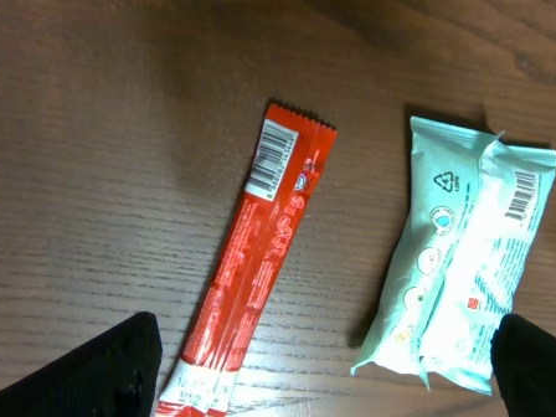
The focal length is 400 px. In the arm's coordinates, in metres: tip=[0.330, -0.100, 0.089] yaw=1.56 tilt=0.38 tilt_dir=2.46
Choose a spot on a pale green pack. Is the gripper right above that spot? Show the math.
Pale green pack: pixel (462, 268)
Spot straight below the gripper: (272, 236)
Offset right in the picture ≈ 0.088 m
Offset up in the picture ≈ -0.016 m
Picture right, in the arm's axes = (cos(yaw), sin(yaw)) = (cos(1.56), sin(1.56)) = (0.011, 1.000)
Picture up, in the arm's axes = (-sin(yaw), cos(yaw)) = (-1.000, 0.011)
Move = offset right * picture right + offset up * picture up = 0.088 * (0.011, 1.000) + (-0.016) * (-1.000, 0.011) = (0.017, 0.088) m
Goal = tip + move = (0.330, -0.100) + (0.017, 0.088) = (0.347, -0.012) m
Distance to move = sqrt(0.017^2 + 0.088^2) = 0.090 m
Lined up (within 0.02 m)? 0.090 >= 0.02, so no
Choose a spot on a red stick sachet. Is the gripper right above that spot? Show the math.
Red stick sachet: pixel (253, 268)
Spot straight below the gripper: (272, 236)
Offset right in the picture ≈ -0.009 m
Offset up in the picture ≈ -0.015 m
Picture right, in the arm's axes = (cos(yaw), sin(yaw)) = (cos(1.56), sin(1.56)) = (0.011, 1.000)
Picture up, in the arm's axes = (-sin(yaw), cos(yaw)) = (-1.000, 0.011)
Move = offset right * picture right + offset up * picture up = -0.009 * (0.011, 1.000) + (-0.015) * (-1.000, 0.011) = (0.015, -0.009) m
Goal = tip + move = (0.330, -0.100) + (0.015, -0.009) = (0.345, -0.109) m
Distance to move = sqrt(0.015^2 + (-0.009)^2) = 0.017 m
Lined up (within 0.02 m)? 0.017 < 0.02, so yes
